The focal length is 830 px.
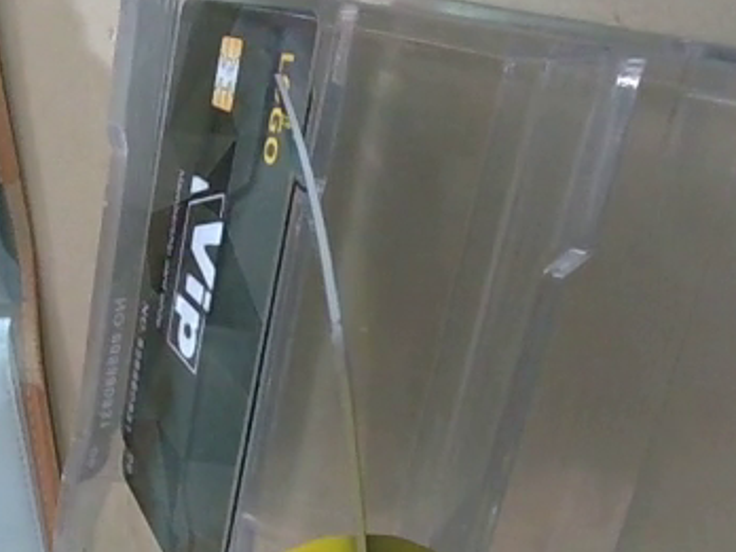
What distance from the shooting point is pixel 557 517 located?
0.153 meters

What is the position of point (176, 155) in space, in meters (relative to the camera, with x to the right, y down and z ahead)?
(-0.035, -0.022, 0.150)

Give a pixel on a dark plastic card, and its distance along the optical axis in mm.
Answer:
(199, 350), 151 mm

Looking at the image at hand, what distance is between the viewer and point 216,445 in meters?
0.154

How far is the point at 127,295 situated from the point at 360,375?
47 mm

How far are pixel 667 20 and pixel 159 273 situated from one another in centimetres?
9.7

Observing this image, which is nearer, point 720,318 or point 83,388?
point 720,318

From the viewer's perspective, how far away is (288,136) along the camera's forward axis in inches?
5.47

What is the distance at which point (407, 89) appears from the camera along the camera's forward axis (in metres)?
0.143

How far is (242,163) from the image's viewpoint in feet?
0.466

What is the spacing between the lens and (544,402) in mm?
149

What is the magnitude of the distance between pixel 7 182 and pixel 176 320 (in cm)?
5.1

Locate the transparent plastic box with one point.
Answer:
(696, 328)

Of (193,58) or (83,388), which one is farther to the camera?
(83,388)

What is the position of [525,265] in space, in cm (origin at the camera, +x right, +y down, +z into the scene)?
(2.7, -0.2, 14.4)

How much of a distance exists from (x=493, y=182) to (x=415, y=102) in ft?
0.063

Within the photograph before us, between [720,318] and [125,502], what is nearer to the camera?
[720,318]

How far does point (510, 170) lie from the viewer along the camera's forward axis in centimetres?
14.2

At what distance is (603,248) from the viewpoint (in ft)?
0.463
